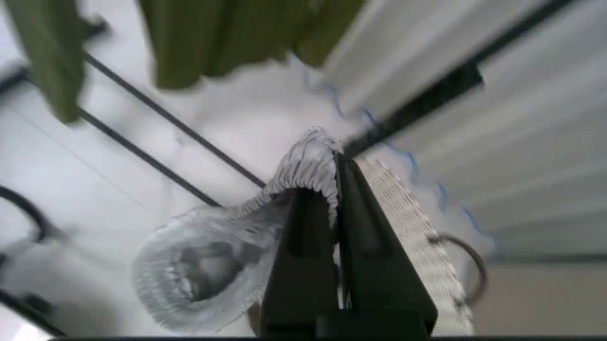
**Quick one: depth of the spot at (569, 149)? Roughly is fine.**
93 centimetres, roughly.

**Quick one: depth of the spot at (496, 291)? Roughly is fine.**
Estimated at 116 centimetres.

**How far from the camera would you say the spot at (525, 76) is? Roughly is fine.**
It's roughly 87 centimetres from the lens.

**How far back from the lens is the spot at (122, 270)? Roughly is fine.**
The camera is 75 centimetres from the spot at (122, 270).

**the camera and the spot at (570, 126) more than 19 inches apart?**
yes

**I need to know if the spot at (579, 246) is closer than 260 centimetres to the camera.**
yes

